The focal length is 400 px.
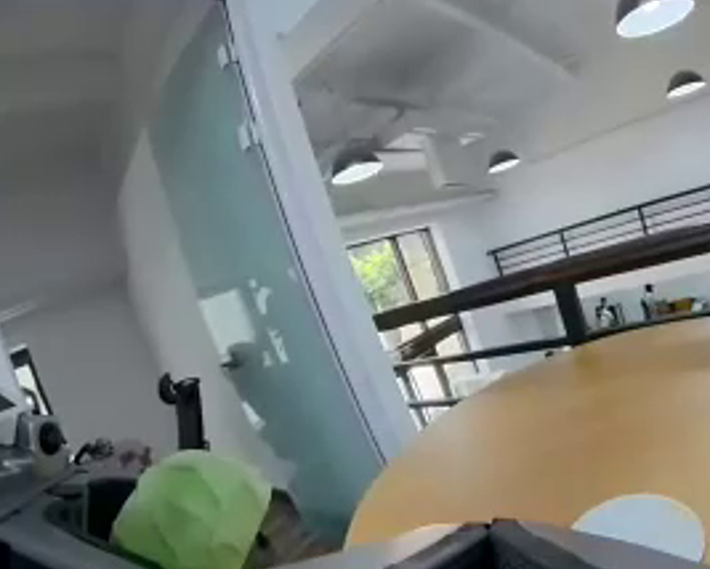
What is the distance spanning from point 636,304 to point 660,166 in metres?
2.52

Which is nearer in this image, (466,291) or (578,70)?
(466,291)

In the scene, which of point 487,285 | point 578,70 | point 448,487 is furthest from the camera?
point 578,70

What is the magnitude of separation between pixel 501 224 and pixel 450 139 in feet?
10.15

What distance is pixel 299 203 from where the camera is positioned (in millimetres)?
1509

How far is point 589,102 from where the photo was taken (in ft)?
19.03

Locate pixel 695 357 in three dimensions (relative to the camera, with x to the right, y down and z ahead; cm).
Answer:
(66.1, 14.2, 59.0)

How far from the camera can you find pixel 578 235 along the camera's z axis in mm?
6549

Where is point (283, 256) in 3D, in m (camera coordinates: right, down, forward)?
(-0.266, -0.103, 1.552)

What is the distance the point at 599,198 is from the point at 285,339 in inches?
259.59

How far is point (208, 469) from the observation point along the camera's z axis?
0.18 metres

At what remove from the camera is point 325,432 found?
1686 millimetres

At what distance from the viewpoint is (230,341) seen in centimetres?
208.7

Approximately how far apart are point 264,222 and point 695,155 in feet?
22.75

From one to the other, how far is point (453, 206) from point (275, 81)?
625.0cm

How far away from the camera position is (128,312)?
3.97m

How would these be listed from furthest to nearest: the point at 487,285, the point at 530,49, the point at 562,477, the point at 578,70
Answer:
the point at 578,70, the point at 530,49, the point at 487,285, the point at 562,477

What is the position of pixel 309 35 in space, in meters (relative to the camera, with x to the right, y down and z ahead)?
(-0.247, -1.058, 1.669)

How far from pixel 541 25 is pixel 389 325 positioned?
4.99 m

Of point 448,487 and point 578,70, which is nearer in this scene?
point 448,487

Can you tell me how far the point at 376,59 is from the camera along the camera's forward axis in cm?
457.0

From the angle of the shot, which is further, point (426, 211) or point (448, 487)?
point (426, 211)

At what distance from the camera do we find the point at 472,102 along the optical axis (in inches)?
236.25
